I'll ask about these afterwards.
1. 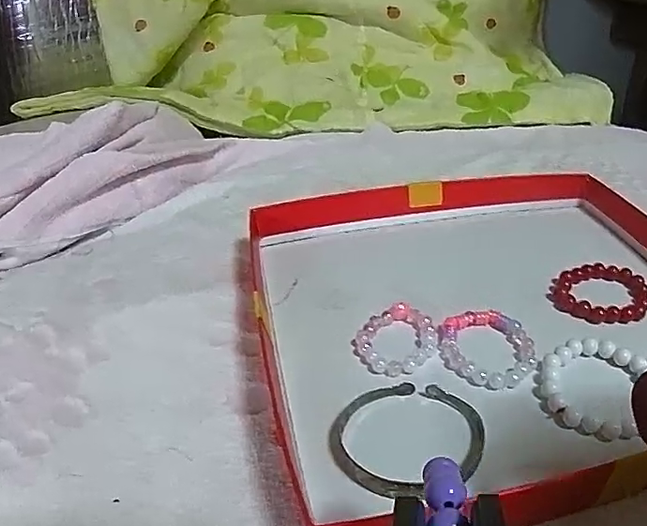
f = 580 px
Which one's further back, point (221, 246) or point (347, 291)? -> point (221, 246)
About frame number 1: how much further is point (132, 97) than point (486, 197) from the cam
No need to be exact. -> 26 cm
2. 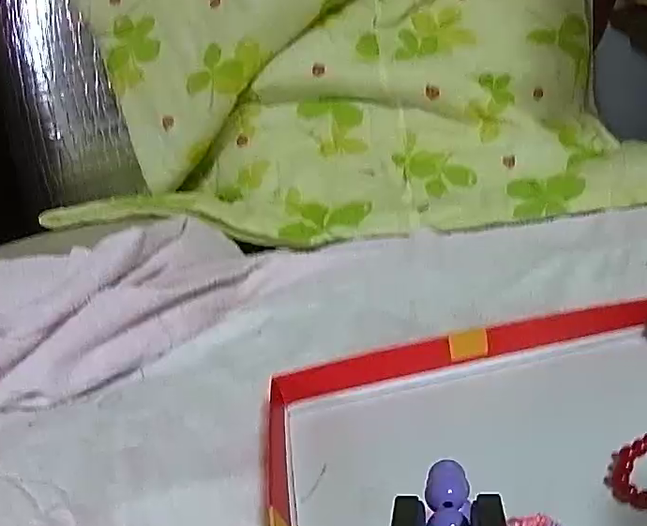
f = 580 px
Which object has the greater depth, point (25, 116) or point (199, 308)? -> point (25, 116)
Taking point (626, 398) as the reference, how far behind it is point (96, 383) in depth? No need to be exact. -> 19 cm
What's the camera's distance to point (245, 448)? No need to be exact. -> 34 cm
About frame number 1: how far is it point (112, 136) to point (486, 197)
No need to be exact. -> 37 cm
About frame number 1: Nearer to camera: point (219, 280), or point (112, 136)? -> point (219, 280)
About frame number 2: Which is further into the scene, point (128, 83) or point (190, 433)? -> point (128, 83)
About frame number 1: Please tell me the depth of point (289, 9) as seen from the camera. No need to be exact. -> 81 cm
